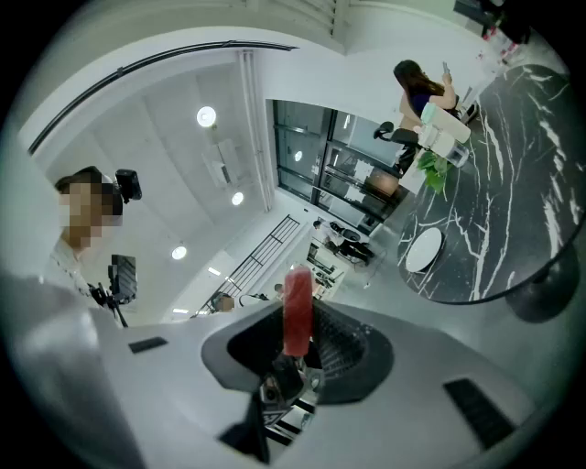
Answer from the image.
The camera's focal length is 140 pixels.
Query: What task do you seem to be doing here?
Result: Apparently handling a red block-like object
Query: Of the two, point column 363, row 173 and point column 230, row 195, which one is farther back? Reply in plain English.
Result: Point column 230, row 195 is further away.
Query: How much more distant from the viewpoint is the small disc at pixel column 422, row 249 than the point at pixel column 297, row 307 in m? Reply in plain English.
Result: Just about 0.26 m.
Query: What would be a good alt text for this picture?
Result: Fisheye wrist view of a red object at a gripper, with a black marbled table and people in a bright room.
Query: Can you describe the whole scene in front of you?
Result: I'm looking through a fisheye lens at a bright, white-walled room with round ceiling lights and large dark-framed glass panels. A black table with white marble-like veins is on the right, with a white round object, a green plant and some containers on it, and a red block-like object is in front of me near the gripper. A person with a blurred face is on the left, and a long-haired person is sitting beyond the table holding up what looks like a phone.
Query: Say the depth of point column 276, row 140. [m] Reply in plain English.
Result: It's about 4.30 m away.
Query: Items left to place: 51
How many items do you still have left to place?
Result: 51 items
